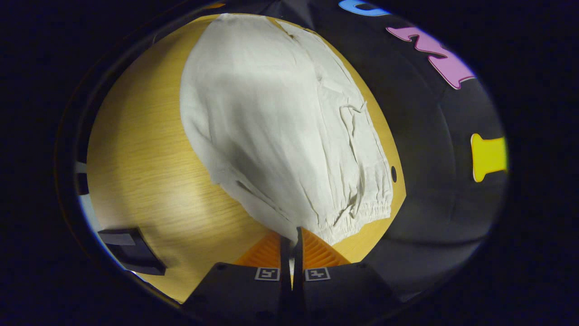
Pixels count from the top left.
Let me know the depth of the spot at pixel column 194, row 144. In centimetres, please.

~10.7 centimetres

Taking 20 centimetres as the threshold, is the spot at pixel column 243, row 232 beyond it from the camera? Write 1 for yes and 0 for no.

0

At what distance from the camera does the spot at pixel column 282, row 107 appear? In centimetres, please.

~15.9 centimetres

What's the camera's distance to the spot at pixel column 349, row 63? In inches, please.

~18.0 inches

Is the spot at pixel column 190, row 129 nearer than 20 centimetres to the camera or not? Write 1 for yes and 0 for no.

1

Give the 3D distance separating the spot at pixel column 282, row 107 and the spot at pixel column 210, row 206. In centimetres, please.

~14.3 centimetres

